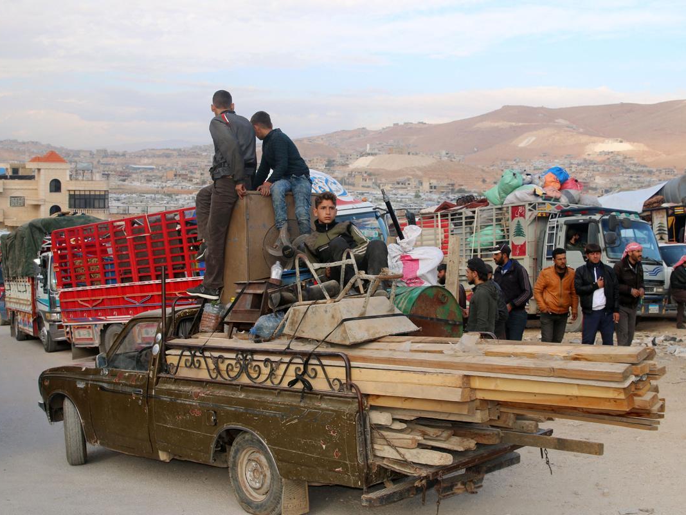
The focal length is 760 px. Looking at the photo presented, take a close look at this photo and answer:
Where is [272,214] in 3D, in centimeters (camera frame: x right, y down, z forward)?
(-72, -44, 775)

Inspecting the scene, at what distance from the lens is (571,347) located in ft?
14.9

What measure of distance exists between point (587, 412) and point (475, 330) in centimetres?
392

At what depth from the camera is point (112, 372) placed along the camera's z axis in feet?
23.4

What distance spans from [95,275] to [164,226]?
2583 millimetres

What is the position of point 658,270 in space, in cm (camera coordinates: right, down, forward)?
(660, 26, 1581)

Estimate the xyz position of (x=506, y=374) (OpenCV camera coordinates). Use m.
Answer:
(0.94, 0.68, 4.37)

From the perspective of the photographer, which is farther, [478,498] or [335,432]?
[478,498]

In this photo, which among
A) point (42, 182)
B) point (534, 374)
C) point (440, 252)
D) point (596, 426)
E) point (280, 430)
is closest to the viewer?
point (534, 374)

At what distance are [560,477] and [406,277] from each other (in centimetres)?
674

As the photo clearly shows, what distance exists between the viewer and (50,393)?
7.82m

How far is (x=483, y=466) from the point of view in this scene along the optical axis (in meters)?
5.38

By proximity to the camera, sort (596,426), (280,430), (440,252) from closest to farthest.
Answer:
(280,430) → (596,426) → (440,252)

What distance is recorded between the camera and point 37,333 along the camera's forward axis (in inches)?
741

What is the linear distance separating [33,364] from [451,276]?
9436mm

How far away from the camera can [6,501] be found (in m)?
6.55

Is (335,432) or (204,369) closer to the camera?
(335,432)

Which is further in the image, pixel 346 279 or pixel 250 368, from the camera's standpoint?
pixel 346 279

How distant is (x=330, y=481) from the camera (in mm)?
5092

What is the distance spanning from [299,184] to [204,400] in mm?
2694

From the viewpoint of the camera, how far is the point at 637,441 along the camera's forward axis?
303 inches

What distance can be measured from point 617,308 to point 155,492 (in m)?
6.64

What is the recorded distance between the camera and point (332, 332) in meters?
5.39
